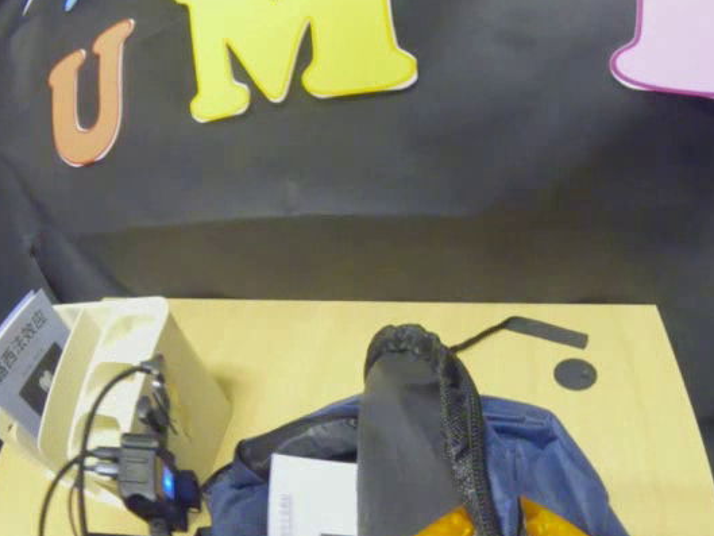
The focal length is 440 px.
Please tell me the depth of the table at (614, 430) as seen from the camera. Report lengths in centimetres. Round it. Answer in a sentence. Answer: I'd estimate 39 cm.
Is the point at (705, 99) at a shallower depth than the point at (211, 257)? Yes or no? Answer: yes
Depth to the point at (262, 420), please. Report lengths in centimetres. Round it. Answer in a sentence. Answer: The camera is 55 cm from the point at (262, 420).
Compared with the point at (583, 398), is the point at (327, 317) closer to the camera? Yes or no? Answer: no
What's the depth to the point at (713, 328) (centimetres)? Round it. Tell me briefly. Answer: About 47 cm from the camera.
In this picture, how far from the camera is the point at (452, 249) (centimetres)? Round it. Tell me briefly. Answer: Around 58 cm.
